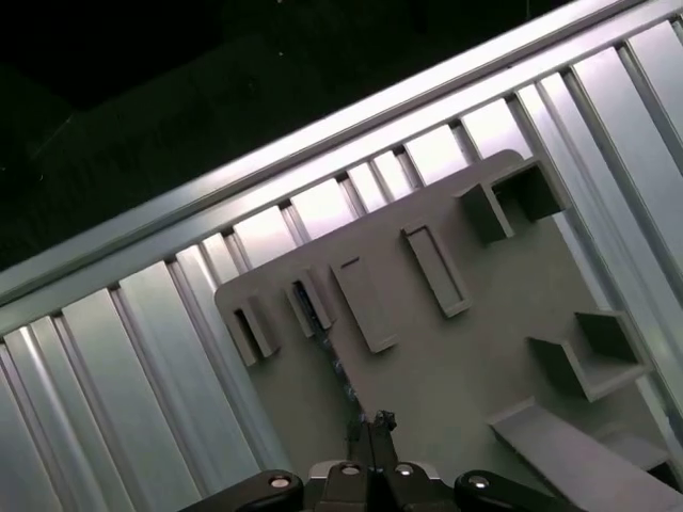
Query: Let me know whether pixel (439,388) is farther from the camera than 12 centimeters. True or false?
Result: True
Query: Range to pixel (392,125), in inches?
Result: About 10 inches
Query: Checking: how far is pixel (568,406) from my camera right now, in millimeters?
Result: About 251 millimeters
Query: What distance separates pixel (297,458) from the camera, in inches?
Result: About 10 inches
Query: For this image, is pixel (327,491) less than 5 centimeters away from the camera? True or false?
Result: False
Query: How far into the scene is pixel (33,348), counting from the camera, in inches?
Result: About 10 inches
